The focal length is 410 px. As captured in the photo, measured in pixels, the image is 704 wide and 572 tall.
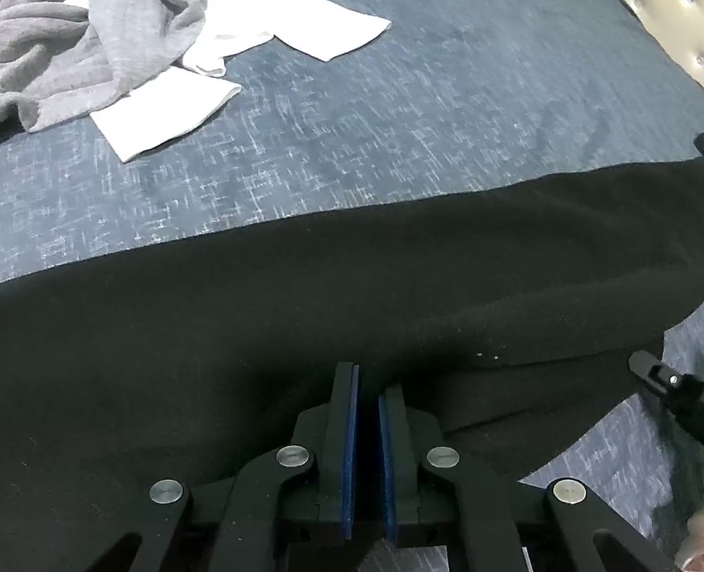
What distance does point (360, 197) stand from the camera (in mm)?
267

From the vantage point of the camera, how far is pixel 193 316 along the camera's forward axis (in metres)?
0.171

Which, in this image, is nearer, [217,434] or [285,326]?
[217,434]

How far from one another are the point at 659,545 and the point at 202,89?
48.6cm

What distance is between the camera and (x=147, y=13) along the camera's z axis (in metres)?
0.265

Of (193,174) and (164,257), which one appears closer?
(164,257)

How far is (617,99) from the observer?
1.415ft

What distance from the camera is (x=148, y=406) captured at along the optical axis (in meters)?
0.150

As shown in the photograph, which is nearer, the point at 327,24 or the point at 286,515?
the point at 286,515

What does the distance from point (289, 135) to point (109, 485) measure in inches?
9.64

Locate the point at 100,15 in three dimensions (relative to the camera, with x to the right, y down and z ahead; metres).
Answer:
(-0.217, -0.225, 0.246)

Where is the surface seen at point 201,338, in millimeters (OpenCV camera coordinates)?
(-64, 23, 166)

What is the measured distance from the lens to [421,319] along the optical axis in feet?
0.625

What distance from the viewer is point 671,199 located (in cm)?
30.0

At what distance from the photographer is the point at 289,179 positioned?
261 mm

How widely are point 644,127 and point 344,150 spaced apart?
42.9 centimetres

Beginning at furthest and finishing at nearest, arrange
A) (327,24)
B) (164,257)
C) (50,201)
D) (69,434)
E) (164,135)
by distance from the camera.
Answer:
(327,24)
(164,135)
(50,201)
(164,257)
(69,434)

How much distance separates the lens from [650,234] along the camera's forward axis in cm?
26.5

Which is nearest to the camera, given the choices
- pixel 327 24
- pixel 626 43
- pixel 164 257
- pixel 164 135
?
pixel 164 257

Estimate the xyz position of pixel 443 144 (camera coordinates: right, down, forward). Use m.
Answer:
(0.072, -0.112, 0.309)

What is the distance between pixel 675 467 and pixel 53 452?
39.6 centimetres

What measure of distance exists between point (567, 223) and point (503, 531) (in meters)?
0.236

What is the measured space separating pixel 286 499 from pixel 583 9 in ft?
2.849
